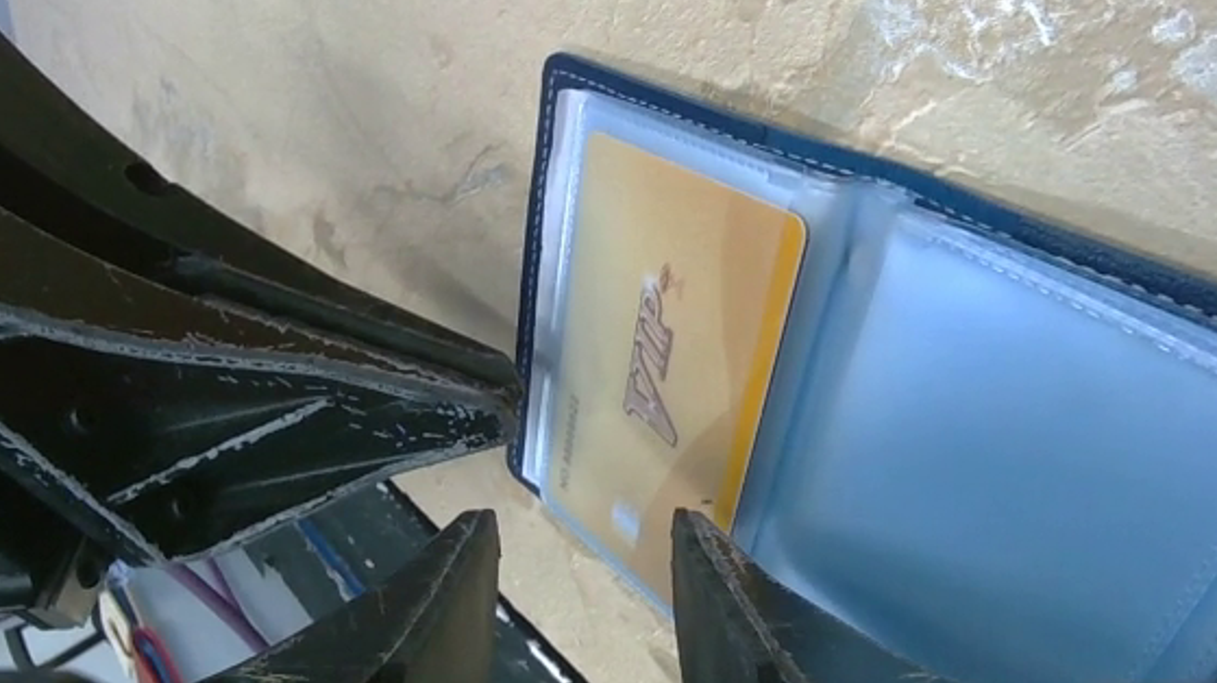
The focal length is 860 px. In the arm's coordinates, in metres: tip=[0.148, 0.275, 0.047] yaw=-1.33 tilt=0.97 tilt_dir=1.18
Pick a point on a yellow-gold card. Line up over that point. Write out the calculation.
Yellow-gold card: pixel (684, 266)
Going straight down, the gripper lands at: (675, 491)
Gap right in the picture ≈ 0.001 m
Gap up in the picture ≈ 0.043 m
Picture right, in the arm's axes = (cos(yaw), sin(yaw)) = (cos(-1.33), sin(-1.33)) = (0.238, -0.971)
Picture up, in the arm's axes = (-sin(yaw), cos(yaw)) = (0.971, 0.238)
Move = gap right × picture right + gap up × picture up = 0.001 × (0.238, -0.971) + 0.043 × (0.971, 0.238) = (0.042, 0.009) m
Goal = tip + move = (0.148, 0.275) + (0.042, 0.009) = (0.190, 0.284) m
Distance to move = √(0.042² + 0.009²) = 0.043 m
Lined up before the move (within 0.02 m)? 0.043 ≥ 0.02, so no
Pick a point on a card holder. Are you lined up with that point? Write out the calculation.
Card holder: pixel (1009, 433)
Going straight down, the gripper lands at: (675, 491)
Gap right in the picture ≈ 0.059 m
Gap up in the picture ≈ 0.030 m
Picture right, in the arm's axes = (cos(yaw), sin(yaw)) = (cos(-1.33), sin(-1.33)) = (0.238, -0.971)
Picture up, in the arm's axes = (-sin(yaw), cos(yaw)) = (0.971, 0.238)
Move = gap right × picture right + gap up × picture up = 0.059 × (0.238, -0.971) + 0.030 × (0.971, 0.238) = (0.043, -0.050) m
Goal = tip + move = (0.148, 0.275) + (0.043, -0.050) = (0.191, 0.225) m
Distance to move = √(0.043² + (-0.050)²) = 0.066 m
Lined up (within 0.02 m)? 0.066 ≥ 0.02, so no
